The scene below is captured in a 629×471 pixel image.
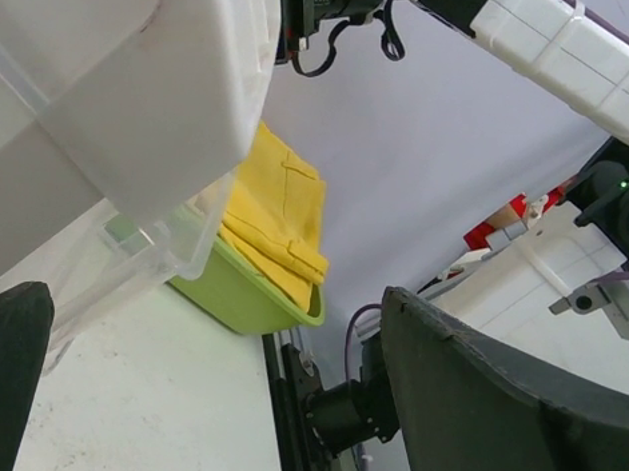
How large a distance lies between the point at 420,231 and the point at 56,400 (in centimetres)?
66.6

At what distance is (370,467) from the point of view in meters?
0.699

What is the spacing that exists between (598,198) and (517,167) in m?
0.359

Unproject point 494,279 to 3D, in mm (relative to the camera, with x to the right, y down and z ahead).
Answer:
(159, 40, 546)

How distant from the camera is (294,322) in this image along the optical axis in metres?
0.567

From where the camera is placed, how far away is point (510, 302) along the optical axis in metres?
0.544

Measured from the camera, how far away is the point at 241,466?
0.476 metres

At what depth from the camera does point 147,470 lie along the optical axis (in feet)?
1.228

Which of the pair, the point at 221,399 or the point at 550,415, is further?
the point at 221,399

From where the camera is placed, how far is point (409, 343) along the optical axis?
12.7 centimetres

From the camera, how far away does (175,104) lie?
4.54 inches

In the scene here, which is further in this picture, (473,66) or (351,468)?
(473,66)

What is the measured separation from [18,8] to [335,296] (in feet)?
2.899

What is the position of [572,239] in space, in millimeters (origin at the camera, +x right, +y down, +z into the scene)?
(213, 3, 515)

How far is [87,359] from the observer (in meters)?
0.377

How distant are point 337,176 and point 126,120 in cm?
70.1

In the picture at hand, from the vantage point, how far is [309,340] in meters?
0.768

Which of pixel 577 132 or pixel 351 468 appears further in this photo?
pixel 577 132

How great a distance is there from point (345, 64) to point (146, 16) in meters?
0.623

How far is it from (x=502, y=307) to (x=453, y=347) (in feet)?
1.530

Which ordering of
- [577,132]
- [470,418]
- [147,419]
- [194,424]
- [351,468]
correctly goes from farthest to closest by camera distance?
1. [577,132]
2. [351,468]
3. [194,424]
4. [147,419]
5. [470,418]

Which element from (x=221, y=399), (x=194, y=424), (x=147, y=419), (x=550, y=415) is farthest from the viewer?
(x=221, y=399)

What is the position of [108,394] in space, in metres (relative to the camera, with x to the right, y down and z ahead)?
(-0.140, 0.108, 0.378)
